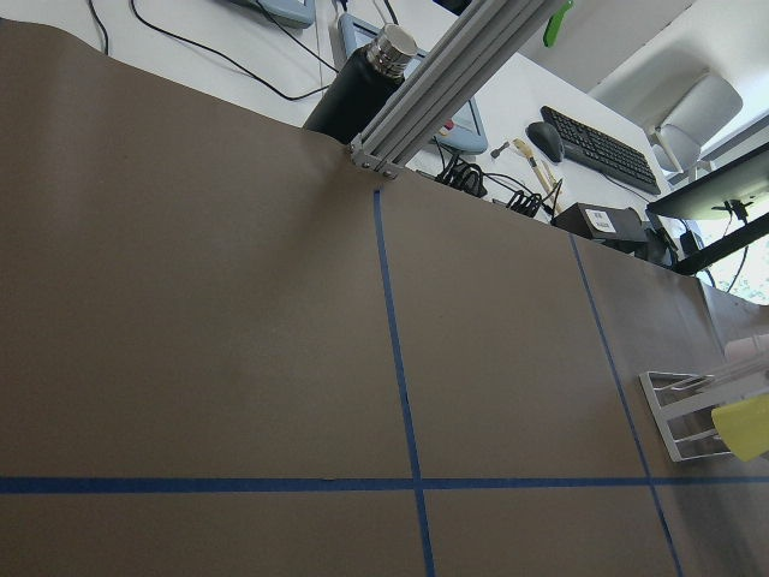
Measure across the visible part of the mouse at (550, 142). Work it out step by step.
Physical size ≈ 10.0 cm
Edges: (532, 124), (563, 155)
Size in the image = sqrt((563 - 532)^2 + (155 - 124)^2) = 44 px
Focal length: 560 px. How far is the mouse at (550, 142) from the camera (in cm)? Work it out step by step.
Distance from the camera = focal length * physical size / size in the image = 560 * 10.0 / 44 = 127.3 cm
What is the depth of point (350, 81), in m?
0.66
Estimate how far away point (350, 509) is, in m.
0.47
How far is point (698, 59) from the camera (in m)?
2.27
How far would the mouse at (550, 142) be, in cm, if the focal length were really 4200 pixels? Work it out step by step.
Distance from the camera = focal length * physical size / size in the image = 4200 * 10.0 / 44 = 954.5 cm
